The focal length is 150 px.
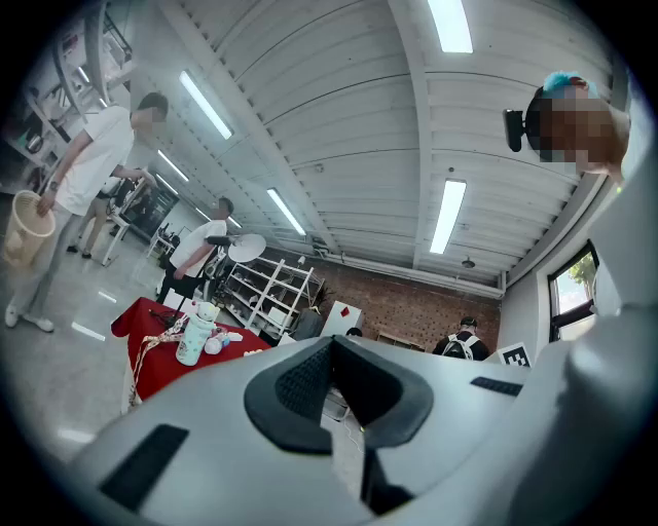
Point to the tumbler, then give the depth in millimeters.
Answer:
(193, 334), 349 millimeters

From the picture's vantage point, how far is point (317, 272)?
13.327ft

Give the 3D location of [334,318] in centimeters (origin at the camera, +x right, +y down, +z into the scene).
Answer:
(7.1, 104.1, 266.1)

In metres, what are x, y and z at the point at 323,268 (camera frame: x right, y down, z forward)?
(-0.193, 0.208, 4.064)

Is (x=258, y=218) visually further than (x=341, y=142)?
Yes

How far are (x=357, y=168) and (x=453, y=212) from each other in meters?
1.26

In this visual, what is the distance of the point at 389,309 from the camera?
294.8 cm

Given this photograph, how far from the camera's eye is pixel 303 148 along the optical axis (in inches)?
71.87

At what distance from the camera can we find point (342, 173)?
1.98m

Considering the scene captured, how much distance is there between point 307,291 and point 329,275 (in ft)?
2.34

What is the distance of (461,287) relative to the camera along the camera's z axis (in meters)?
2.35

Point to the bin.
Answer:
[26,226]

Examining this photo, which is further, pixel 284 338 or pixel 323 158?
pixel 323 158

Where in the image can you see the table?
[161, 362]

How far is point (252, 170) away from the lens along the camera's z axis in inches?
101.01

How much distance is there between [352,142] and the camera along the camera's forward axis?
4.989 feet

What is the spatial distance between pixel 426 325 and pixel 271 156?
12.647 ft

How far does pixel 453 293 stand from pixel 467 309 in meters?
0.42

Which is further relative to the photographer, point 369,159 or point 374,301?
point 374,301

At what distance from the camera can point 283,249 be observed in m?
4.94
